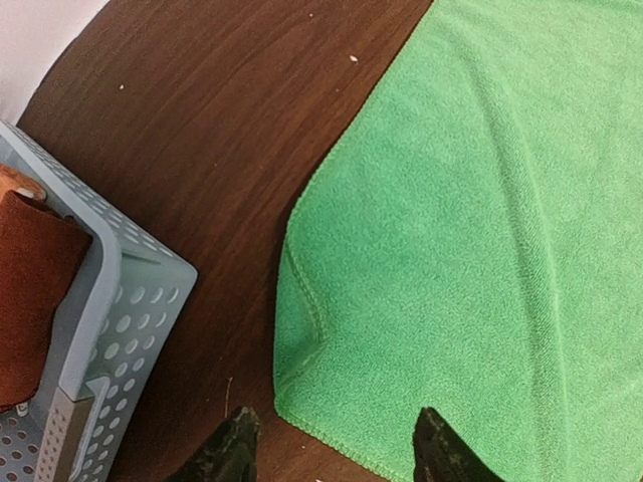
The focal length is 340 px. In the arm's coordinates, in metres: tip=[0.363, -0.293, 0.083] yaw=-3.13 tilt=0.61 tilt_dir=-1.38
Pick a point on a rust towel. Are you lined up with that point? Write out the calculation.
Rust towel: pixel (43, 246)
Spot straight below the gripper: (350, 379)
Gap right in the image ~ -0.171 m
Gap up in the image ~ 0.063 m
Image right, in the arm's axes = (cos(yaw), sin(yaw)) = (cos(-3.13), sin(-3.13)) = (-1.000, -0.012)
Image up, in the arm's axes = (-sin(yaw), cos(yaw)) = (0.012, -1.000)
Move = gap right * image right + gap up * image up = -0.171 * (-1.000, -0.012) + 0.063 * (0.012, -1.000) = (0.172, -0.061) m
New position = tip + move = (0.363, -0.293) + (0.172, -0.061) = (0.535, -0.354) m
Distance to move = sqrt(0.172**2 + (-0.061)**2) = 0.182 m
Lined up (within 0.02 m)? 0.182 >= 0.02, so no
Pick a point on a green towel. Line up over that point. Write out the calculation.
Green towel: pixel (460, 278)
Spot straight below the gripper: (350, 379)
Gap right in the image ~ 0.057 m
Gap up in the image ~ 0.051 m
Image right, in the arm's axes = (cos(yaw), sin(yaw)) = (cos(-3.13), sin(-3.13)) = (-1.000, -0.012)
Image up, in the arm's axes = (-sin(yaw), cos(yaw)) = (0.012, -1.000)
Move = gap right * image right + gap up * image up = 0.057 * (-1.000, -0.012) + 0.051 * (0.012, -1.000) = (-0.056, -0.052) m
New position = tip + move = (0.363, -0.293) + (-0.056, -0.052) = (0.307, -0.345) m
Distance to move = sqrt((-0.056)**2 + (-0.052)**2) = 0.076 m
Lined up before the move (within 0.02 m)? 0.076 >= 0.02, so no
